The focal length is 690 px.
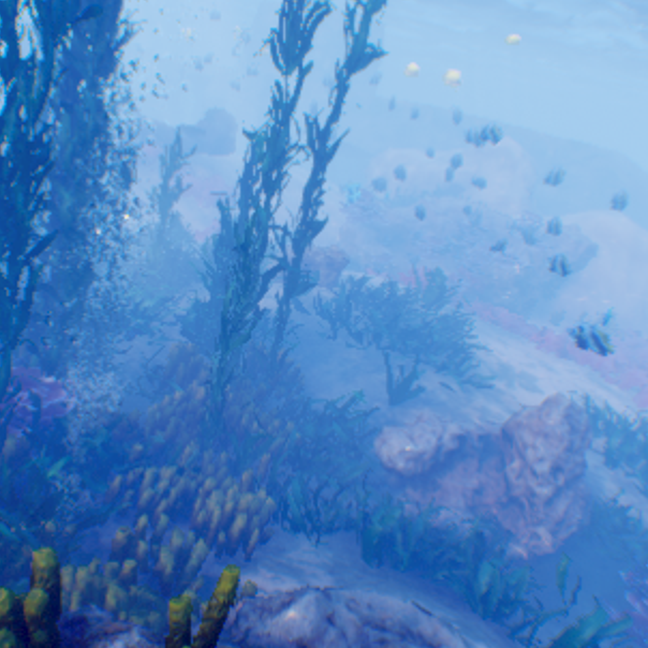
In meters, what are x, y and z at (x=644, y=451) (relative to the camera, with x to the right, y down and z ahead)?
(5.89, 2.35, 13.43)

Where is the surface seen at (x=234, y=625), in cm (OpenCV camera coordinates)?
(-81, 264, 605)

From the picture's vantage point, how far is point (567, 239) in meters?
26.0

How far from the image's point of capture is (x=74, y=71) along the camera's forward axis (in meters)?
9.45

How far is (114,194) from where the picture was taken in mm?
10635

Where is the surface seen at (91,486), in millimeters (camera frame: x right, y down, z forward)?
(-3062, 2098, 8752)

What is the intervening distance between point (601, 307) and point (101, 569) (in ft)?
73.4

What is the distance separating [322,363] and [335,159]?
92.7 ft

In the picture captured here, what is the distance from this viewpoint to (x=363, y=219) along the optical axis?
2572 centimetres

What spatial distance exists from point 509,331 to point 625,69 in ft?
136

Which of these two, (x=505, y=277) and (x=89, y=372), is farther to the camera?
(x=505, y=277)

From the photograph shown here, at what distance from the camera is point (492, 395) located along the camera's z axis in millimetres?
15901

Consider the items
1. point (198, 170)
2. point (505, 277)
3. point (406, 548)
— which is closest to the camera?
point (406, 548)

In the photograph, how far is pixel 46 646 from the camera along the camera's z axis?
3.76m

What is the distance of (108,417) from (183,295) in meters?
7.80

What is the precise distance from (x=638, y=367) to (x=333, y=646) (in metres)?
17.7

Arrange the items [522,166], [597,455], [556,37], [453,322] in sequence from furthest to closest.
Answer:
[556,37] > [522,166] > [453,322] > [597,455]

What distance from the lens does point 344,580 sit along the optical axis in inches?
333

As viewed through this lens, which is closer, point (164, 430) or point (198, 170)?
point (164, 430)

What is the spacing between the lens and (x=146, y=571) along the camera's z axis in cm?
754

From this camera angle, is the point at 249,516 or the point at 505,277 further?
the point at 505,277

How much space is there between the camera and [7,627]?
354 cm

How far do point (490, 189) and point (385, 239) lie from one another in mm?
8048
